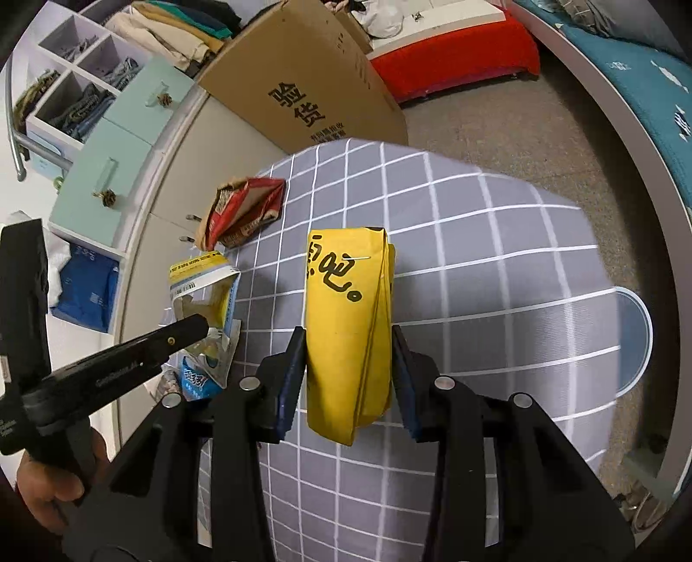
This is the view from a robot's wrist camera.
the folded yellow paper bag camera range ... 0.110 metres
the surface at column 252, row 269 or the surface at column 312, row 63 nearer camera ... The surface at column 252, row 269
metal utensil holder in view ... No
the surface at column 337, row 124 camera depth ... 0.913 metres
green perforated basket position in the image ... Green perforated basket not visible
